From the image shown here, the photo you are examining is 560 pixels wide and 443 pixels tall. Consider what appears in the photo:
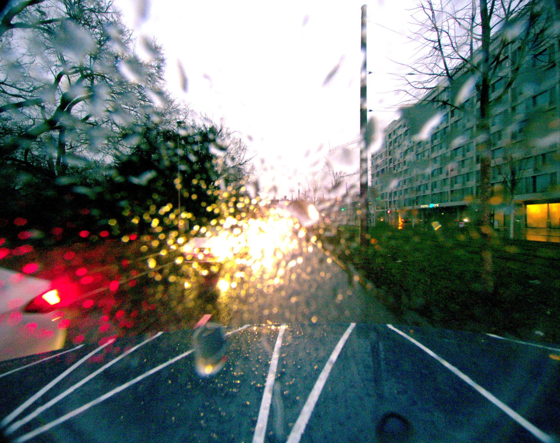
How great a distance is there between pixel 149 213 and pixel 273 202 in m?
46.0

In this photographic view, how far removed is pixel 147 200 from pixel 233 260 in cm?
819

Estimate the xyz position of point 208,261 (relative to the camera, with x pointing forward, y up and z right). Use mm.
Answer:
(6921, -1341, -2372)

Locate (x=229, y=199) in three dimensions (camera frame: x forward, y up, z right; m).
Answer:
(37.06, 4.00, -8.89)

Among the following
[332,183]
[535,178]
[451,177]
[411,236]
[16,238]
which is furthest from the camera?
[451,177]

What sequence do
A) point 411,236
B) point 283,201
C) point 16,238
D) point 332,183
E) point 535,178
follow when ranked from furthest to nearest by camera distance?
point 283,201 > point 535,178 > point 411,236 > point 332,183 > point 16,238

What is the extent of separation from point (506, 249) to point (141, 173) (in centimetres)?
1981

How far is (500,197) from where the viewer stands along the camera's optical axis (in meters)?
32.7

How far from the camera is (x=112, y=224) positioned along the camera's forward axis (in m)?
10.8

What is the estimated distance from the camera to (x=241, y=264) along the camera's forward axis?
8053 mm

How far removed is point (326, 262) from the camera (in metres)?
7.74

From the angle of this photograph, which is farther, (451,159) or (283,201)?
(283,201)

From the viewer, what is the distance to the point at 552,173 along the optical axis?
26.3 meters

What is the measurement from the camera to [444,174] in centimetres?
4442

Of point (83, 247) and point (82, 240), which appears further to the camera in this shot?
point (82, 240)

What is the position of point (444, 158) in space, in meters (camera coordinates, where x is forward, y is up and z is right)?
(44.52, 13.91, 36.49)

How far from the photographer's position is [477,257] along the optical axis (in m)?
7.62

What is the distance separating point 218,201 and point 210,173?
900 centimetres

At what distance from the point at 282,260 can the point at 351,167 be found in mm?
8290

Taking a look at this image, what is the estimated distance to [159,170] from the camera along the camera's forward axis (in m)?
13.7

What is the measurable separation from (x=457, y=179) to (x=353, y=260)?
162 feet

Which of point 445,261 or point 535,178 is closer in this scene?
point 445,261

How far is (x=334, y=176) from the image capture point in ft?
43.5
